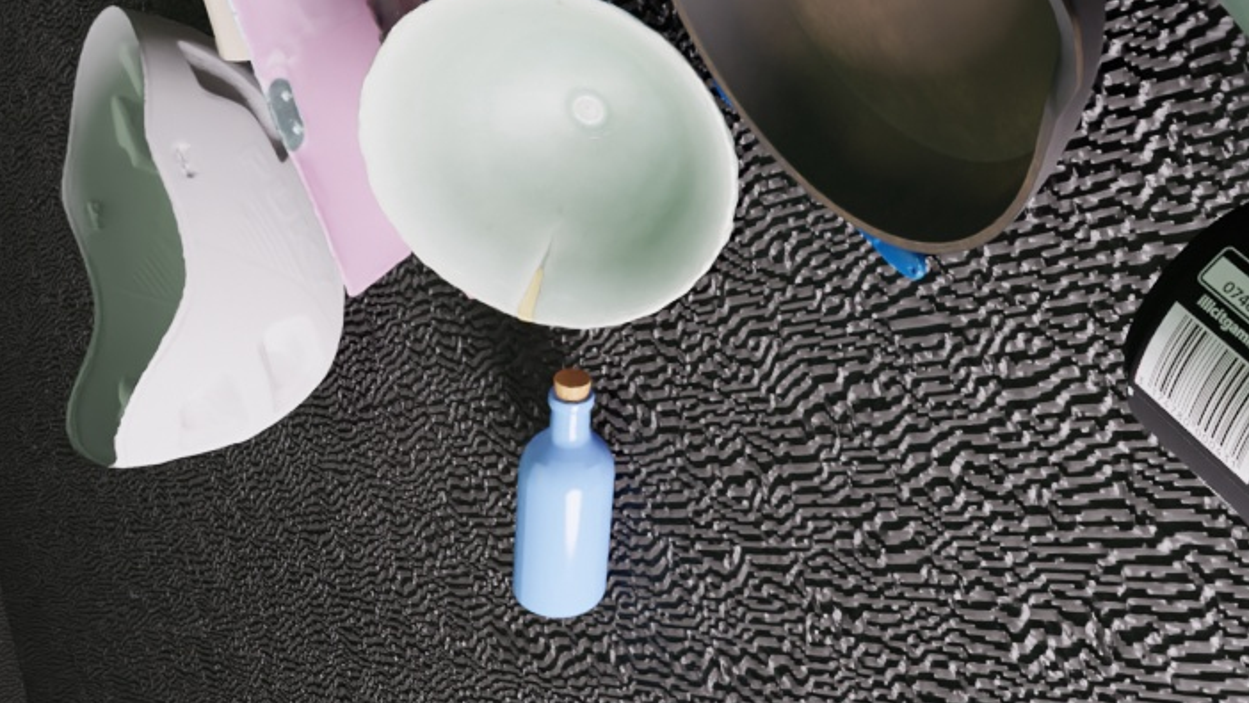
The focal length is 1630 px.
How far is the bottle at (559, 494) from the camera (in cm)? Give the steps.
Edges: (573, 368), (557, 618)
Real span ≈ 12.7 cm
Span in pixels = √((573 - 557)² + (618 - 368)²) = 251 px
Distance = focal length × real span / span in pixels = 1630 × 12.7 / 251 = 82.5 cm
